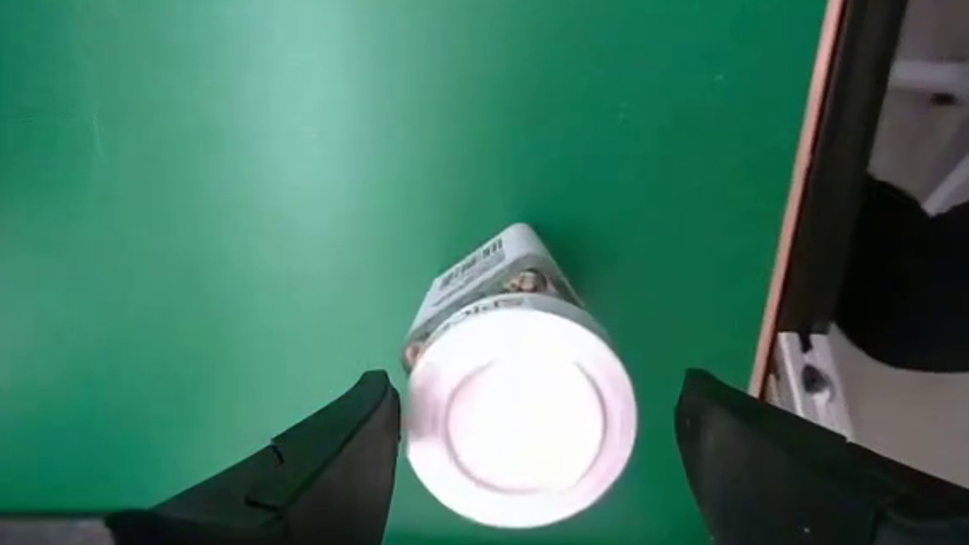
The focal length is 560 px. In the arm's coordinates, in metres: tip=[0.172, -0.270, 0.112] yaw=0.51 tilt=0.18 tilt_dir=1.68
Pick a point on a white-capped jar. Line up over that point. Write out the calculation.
White-capped jar: pixel (523, 400)
Going straight down, the gripper lands at: (536, 400)
Offset right in the picture ≈ -0.004 m
Offset up in the picture ≈ 0.003 m
Picture right, in the arm's axes = (cos(yaw), sin(yaw)) = (cos(0.51), sin(0.51)) = (0.873, 0.488)
Picture up, in the arm's axes = (-sin(yaw), cos(yaw)) = (-0.488, 0.873)
Move = offset right × picture right + offset up × picture up = -0.004 × (0.873, 0.488) + 0.003 × (-0.488, 0.873) = (-0.005, 0.001) m
Target = tip + move = (0.172, -0.270) + (-0.005, 0.001) = (0.167, -0.269) m
Length of the move = √((-0.005)² + 0.001²) = 0.005 m
Already lined up (within 0.02 m)? 0.005 < 0.02, so yes
